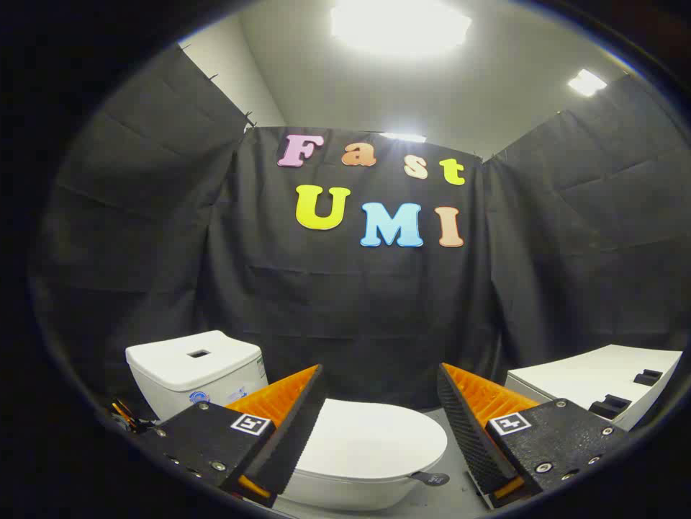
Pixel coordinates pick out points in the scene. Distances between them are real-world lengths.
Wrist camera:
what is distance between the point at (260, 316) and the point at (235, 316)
14.3 cm
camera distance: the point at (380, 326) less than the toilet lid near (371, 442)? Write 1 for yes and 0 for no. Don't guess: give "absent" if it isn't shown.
0
